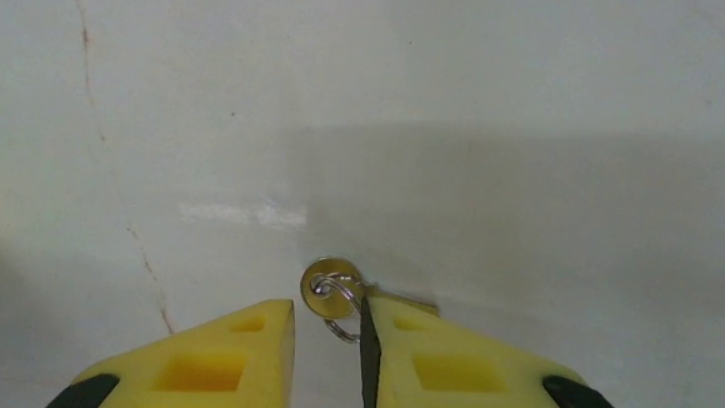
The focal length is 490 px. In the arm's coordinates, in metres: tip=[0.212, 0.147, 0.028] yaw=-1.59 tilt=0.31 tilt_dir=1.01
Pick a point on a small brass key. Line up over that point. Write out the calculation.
Small brass key: pixel (329, 287)
Where the gripper would land: (346, 282)
Gap right in the picture ≈ -0.004 m
Gap up in the picture ≈ -0.001 m
Picture right, in the arm's axes = (cos(yaw), sin(yaw)) = (cos(-1.59), sin(-1.59)) = (-0.019, -1.000)
Picture up, in the arm's axes = (-sin(yaw), cos(yaw)) = (1.000, -0.019)
Move = gap right · picture right + gap up · picture up = -0.004 · (-0.019, -1.000) + (-0.001) · (1.000, -0.019) = (-0.001, 0.004) m
Target = tip + move = (0.212, 0.147) + (-0.001, 0.004) = (0.211, 0.151) m
Length of the move = √((-0.001)² + 0.004²) = 0.004 m
Lined up already (within 0.02 m)? 0.004 < 0.02, so yes
